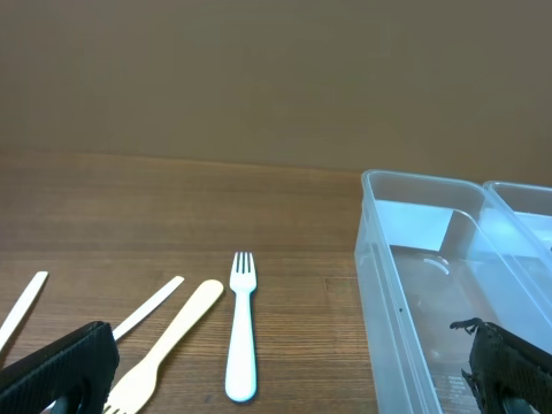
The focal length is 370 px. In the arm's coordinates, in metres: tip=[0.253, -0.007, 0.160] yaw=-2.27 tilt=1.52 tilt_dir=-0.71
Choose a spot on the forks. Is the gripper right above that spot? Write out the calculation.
Forks: pixel (238, 335)
Spot straight below the gripper: below the picture
Offset right in the picture: about -0.027 m
Offset up in the picture: about 0.150 m
Picture right, in the arm's axes = (cos(yaw), sin(yaw)) = (cos(-2.27), sin(-2.27)) = (-0.644, -0.765)
Picture up, in the arm's axes = (-sin(yaw), cos(yaw)) = (0.765, -0.644)
Move = offset right * picture right + offset up * picture up = -0.027 * (-0.644, -0.765) + 0.150 * (0.765, -0.644) = (0.132, -0.076) m
Target = tip + move = (0.253, -0.007) + (0.132, -0.076) = (0.385, -0.083) m
Distance to move = sqrt(0.132^2 + (-0.076)^2) = 0.152 m
Lined up (within 0.02 m)? 0.152 >= 0.02, so no
